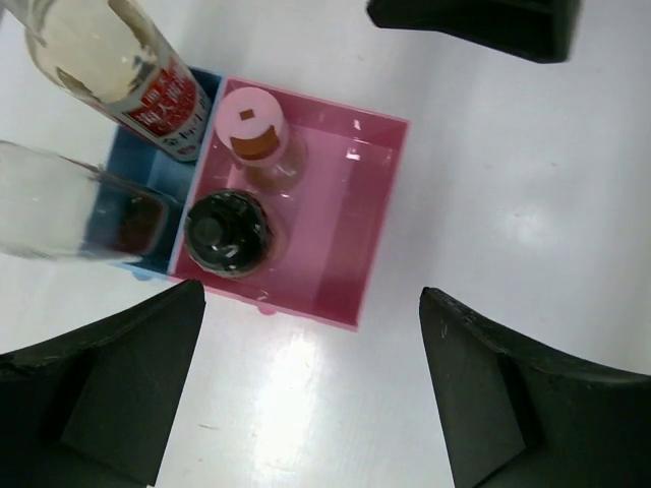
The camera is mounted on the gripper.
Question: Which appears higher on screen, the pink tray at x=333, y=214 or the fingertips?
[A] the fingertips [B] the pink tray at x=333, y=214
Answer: [B]

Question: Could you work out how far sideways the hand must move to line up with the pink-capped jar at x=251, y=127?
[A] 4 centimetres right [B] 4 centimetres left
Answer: [B]

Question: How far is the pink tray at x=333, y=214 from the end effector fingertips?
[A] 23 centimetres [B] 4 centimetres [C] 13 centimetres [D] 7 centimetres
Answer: [A]

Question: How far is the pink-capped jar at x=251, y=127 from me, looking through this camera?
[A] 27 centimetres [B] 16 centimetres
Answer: [A]

